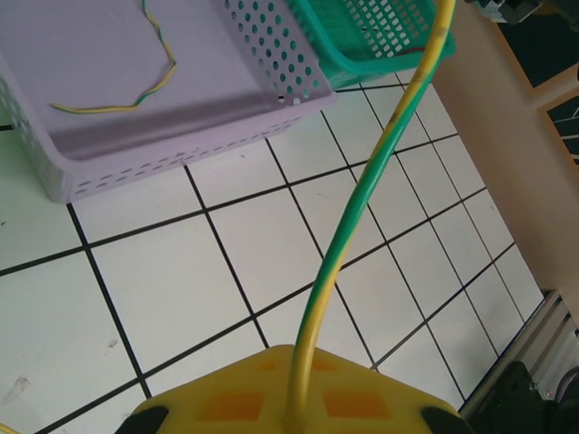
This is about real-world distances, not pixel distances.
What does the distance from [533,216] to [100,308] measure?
26.30 inches

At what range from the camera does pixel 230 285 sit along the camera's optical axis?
33.0 centimetres

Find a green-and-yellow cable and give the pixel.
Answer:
[370,189]

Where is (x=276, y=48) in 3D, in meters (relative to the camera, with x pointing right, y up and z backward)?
(-0.013, 0.168, -0.392)

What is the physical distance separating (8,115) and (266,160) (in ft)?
0.707

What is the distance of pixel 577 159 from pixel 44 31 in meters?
0.699

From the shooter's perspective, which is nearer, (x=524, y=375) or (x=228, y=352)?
(x=228, y=352)

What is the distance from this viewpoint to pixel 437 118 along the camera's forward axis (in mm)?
635

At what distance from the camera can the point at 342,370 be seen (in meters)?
0.075

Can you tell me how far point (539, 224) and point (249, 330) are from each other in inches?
22.25

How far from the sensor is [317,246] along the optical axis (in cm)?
39.9

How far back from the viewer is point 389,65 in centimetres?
39.4

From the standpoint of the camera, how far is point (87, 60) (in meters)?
0.325

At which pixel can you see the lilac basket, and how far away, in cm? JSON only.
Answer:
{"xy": [270, 70], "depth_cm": 40.8}

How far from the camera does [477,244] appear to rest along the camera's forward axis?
1.870 feet

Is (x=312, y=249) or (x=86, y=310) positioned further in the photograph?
(x=312, y=249)

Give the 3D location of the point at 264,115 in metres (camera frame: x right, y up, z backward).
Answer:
(-0.020, 0.078, -0.305)

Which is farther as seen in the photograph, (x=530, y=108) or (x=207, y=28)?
(x=530, y=108)

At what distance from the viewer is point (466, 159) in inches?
25.26
